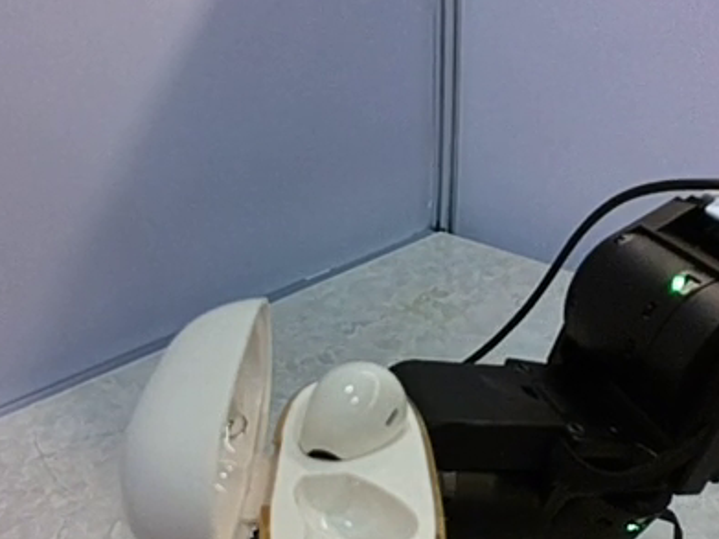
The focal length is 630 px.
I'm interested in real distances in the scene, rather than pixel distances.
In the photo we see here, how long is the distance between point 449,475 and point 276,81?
629 mm

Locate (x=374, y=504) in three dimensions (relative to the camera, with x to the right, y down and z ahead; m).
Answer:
(0.002, 0.030, 0.076)

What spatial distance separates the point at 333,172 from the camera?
836 mm

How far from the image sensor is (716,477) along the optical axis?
18.5 cm

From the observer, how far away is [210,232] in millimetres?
715

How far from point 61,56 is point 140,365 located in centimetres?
32.3

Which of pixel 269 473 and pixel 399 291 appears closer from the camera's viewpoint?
pixel 269 473

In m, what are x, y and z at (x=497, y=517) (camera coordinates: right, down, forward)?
(0.043, 0.077, 0.181)

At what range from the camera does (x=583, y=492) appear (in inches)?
7.17

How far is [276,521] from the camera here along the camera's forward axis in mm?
71

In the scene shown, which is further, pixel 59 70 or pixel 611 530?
pixel 59 70

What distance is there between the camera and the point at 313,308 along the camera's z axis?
0.746m

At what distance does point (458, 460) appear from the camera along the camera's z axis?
176 millimetres

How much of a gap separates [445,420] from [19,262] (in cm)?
52.2

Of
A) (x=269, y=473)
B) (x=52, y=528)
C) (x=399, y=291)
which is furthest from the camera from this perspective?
(x=399, y=291)

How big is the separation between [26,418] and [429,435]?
20.01 inches

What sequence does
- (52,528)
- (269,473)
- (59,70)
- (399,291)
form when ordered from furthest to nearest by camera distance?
(399,291), (59,70), (52,528), (269,473)

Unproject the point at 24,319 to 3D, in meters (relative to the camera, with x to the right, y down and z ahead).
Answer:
(-0.336, 0.049, 0.567)

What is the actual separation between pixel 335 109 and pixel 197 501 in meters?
0.776

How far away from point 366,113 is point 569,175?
12.03 inches

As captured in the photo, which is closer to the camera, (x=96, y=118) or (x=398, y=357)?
(x=96, y=118)

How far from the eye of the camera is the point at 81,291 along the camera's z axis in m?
0.609

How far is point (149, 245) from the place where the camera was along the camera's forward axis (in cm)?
65.7
